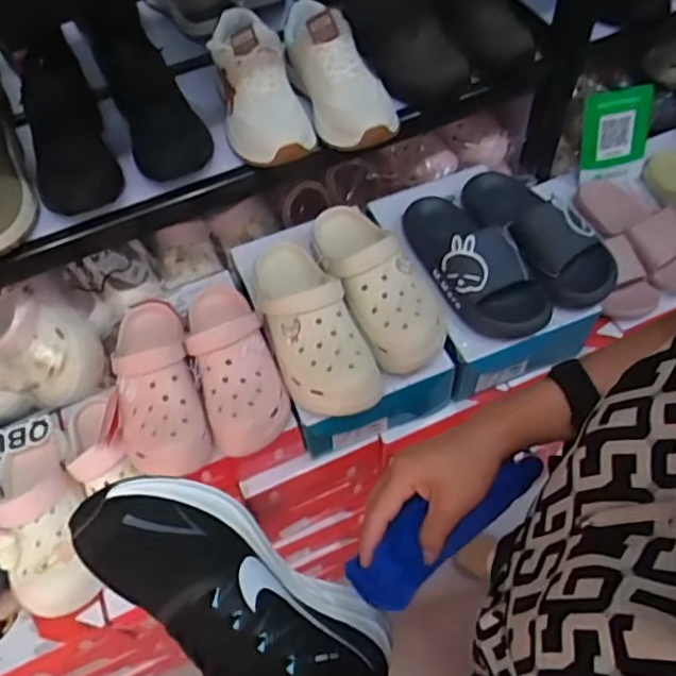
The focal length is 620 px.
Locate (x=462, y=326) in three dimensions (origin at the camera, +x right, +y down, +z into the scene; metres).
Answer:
(0.160, -0.014, 0.795)

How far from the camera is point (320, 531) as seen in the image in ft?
3.407

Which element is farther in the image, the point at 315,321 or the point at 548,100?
the point at 548,100

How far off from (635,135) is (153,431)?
0.864 meters

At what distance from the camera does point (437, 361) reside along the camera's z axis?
0.769 meters

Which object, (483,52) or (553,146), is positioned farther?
(553,146)

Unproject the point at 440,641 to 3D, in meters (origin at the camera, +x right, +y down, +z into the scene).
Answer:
(0.213, 0.629, 1.291)

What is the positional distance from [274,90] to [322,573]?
870mm

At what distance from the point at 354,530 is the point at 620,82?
91.3cm

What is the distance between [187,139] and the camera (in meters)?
0.802

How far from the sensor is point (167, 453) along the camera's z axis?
695mm

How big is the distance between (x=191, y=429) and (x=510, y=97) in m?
0.652

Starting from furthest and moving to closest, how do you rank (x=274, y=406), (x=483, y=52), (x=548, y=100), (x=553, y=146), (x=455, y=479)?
(x=553, y=146)
(x=548, y=100)
(x=483, y=52)
(x=274, y=406)
(x=455, y=479)

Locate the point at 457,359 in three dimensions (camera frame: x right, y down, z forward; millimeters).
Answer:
(151, 27, 784)

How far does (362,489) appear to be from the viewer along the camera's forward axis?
0.963 meters

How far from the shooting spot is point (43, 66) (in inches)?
30.96

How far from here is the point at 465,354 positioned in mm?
790

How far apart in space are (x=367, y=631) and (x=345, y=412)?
27.6 centimetres

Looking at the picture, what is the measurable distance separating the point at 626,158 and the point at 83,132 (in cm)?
83.1

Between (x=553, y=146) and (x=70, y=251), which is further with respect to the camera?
(x=553, y=146)

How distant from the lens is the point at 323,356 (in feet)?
2.393

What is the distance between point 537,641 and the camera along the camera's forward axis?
0.303 m

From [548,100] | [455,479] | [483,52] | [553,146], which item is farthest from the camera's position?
[553,146]
